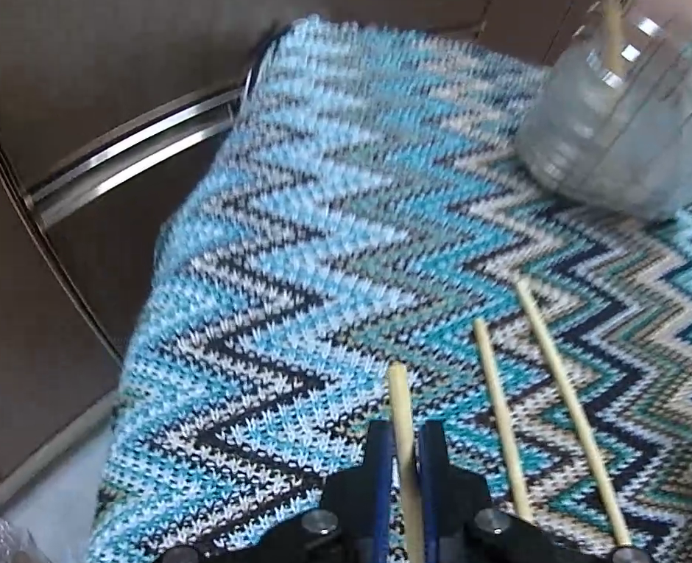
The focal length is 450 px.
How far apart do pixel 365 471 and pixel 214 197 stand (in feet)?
0.584

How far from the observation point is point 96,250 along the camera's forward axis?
35.4cm

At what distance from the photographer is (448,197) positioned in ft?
0.827

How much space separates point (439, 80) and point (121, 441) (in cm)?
31.4

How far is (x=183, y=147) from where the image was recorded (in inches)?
13.74

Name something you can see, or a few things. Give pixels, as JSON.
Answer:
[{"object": "stick", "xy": [413, 495]}]

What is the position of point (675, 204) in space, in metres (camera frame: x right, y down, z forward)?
(0.231, -0.060, 0.256)

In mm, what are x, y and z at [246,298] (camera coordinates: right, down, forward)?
(-45, 7, 200)

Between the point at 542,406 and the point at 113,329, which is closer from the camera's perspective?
the point at 542,406

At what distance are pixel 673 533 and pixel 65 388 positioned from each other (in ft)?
1.873

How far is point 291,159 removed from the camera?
253 millimetres

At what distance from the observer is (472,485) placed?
0.280ft

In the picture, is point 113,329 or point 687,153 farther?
point 113,329

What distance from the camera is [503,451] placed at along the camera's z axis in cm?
17.4

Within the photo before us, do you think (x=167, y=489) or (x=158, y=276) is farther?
(x=158, y=276)

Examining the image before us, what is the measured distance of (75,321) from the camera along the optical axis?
15.46 inches

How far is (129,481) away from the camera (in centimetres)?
15.1

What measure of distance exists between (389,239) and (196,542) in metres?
0.166
